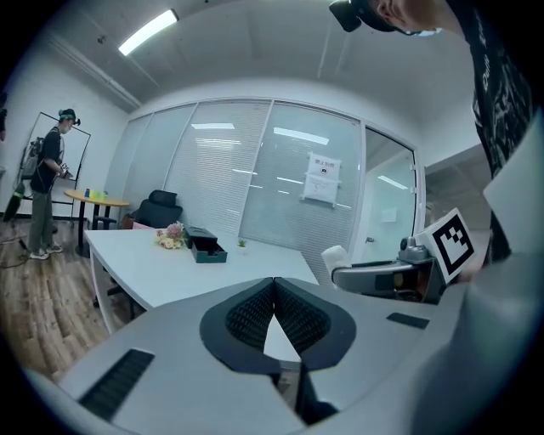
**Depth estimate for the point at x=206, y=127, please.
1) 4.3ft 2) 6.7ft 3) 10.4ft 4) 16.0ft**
1) 4.3ft

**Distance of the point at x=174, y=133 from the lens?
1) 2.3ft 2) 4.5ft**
2) 4.5ft

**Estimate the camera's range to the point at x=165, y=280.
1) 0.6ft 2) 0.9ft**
2) 0.9ft

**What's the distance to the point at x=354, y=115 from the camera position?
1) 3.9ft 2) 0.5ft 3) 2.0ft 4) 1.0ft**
1) 3.9ft

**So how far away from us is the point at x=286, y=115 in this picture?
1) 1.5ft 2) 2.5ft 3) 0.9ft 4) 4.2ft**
4) 4.2ft

